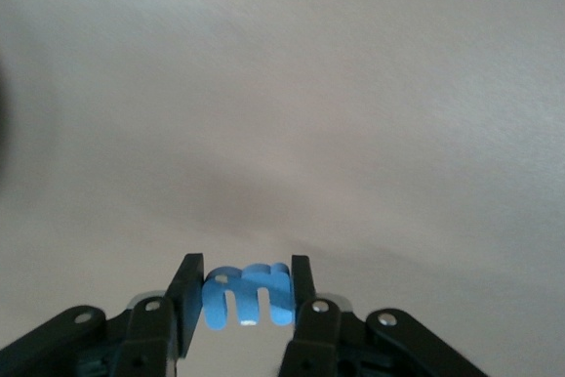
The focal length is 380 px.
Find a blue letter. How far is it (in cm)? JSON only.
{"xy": [247, 297], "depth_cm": 15.0}
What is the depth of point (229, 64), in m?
0.211
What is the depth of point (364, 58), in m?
0.201
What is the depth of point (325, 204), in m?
0.217
